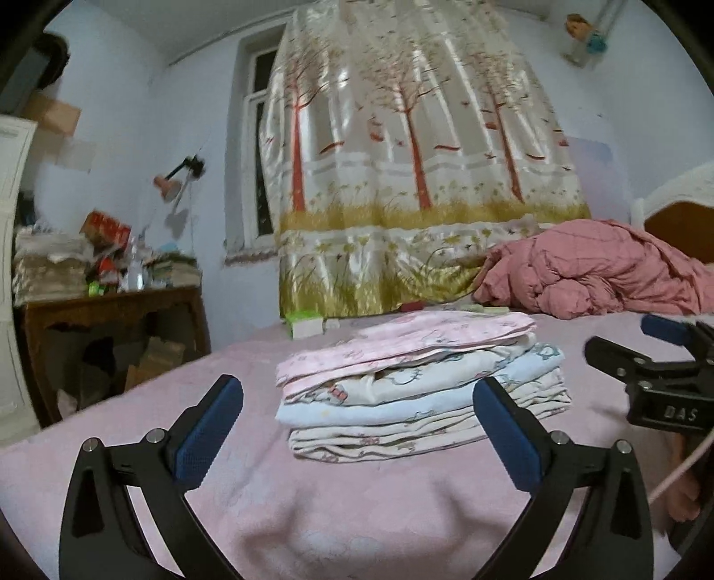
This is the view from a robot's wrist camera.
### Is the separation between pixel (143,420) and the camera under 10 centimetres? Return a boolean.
False

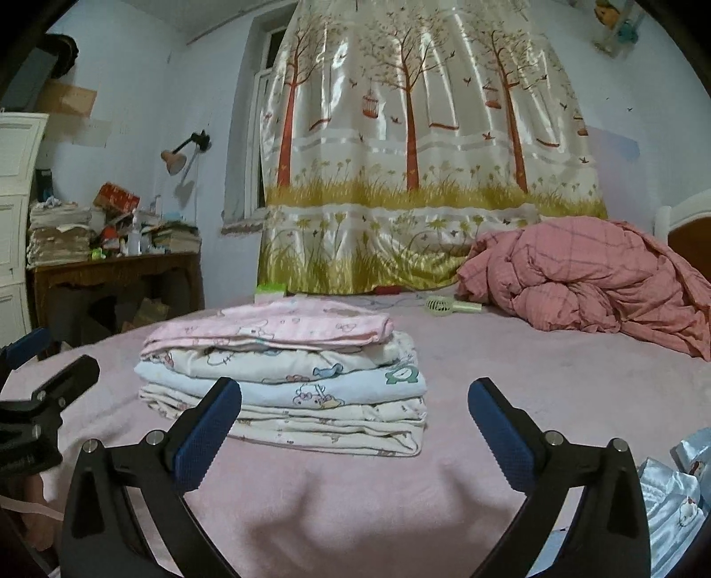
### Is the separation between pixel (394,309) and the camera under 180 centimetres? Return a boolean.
True

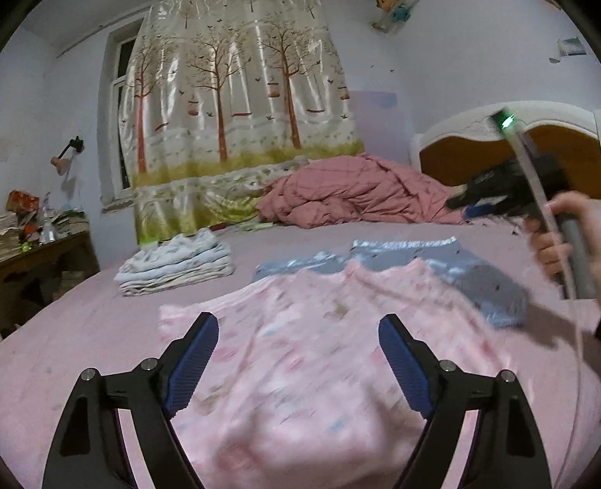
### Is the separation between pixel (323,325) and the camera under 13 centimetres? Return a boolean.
False

